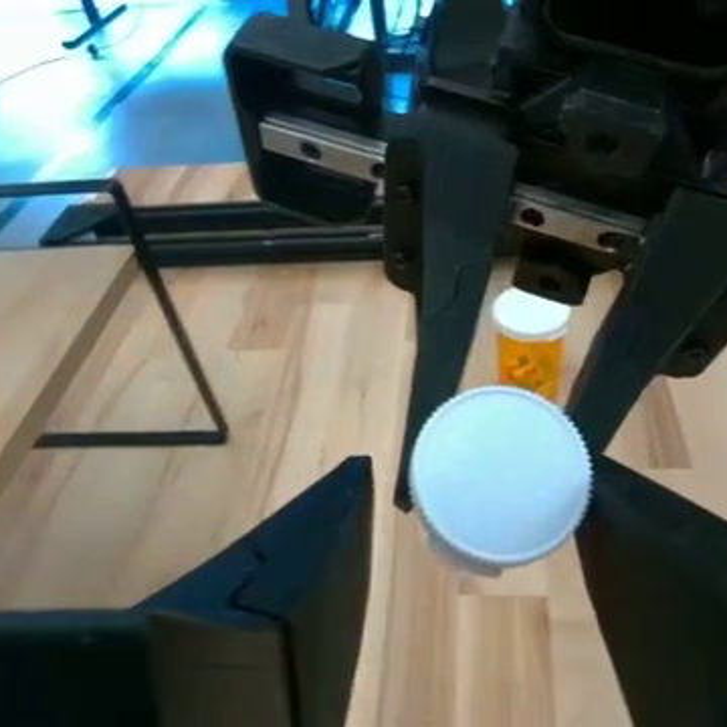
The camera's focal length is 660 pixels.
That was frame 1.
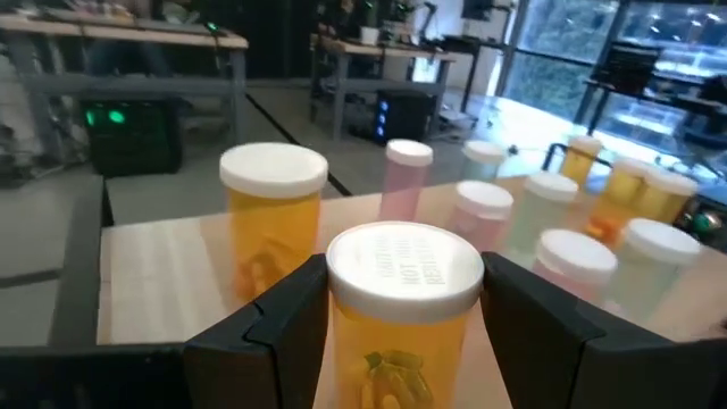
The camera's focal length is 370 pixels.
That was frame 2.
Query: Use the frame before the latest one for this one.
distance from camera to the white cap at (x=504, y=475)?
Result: 3.7 inches.
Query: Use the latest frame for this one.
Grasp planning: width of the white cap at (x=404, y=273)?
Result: 1.6 inches.
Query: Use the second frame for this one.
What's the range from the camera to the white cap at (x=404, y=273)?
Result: 3.8 inches.
